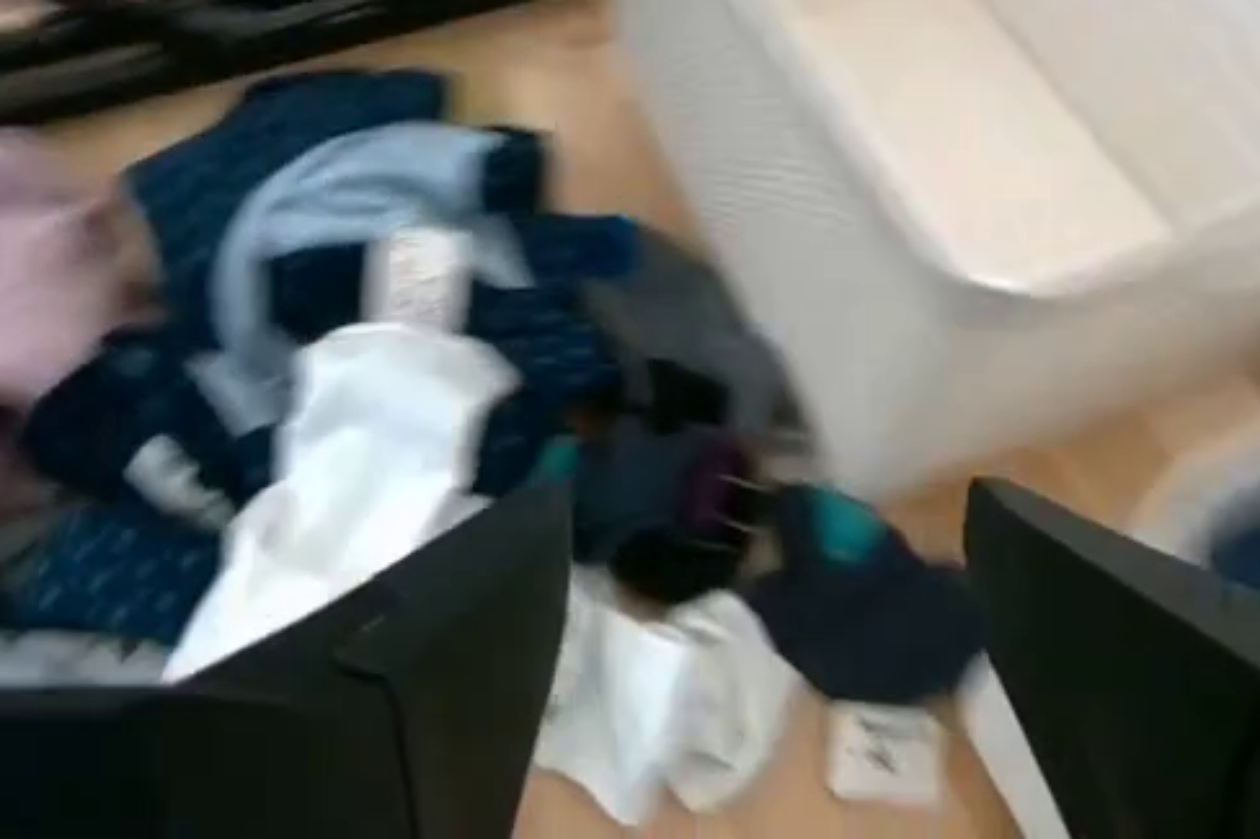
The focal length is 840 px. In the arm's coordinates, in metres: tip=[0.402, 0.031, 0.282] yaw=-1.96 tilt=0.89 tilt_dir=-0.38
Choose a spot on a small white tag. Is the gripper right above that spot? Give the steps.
Small white tag: at (879, 749)
Going straight down, the gripper lands at: (738, 760)
Offset right in the picture ≈ 0.060 m
Offset up in the picture ≈ 0.005 m
Picture right, in the arm's axes = (cos(yaw), sin(yaw)) = (cos(-1.96), sin(-1.96)) = (-0.379, -0.925)
Picture up, in the arm's axes = (-sin(yaw), cos(yaw)) = (0.925, -0.379)
Move = offset right * picture right + offset up * picture up = 0.060 * (-0.379, -0.925) + 0.005 * (0.925, -0.379) = (-0.018, -0.057) m
New position = tip + move = (0.402, 0.031) + (-0.018, -0.057) = (0.384, -0.026) m
Length of the move = sqrt((-0.018)^2 + (-0.057)^2) = 0.060 m
Lined up (within 0.02 m)? 0.060 >= 0.02, so no
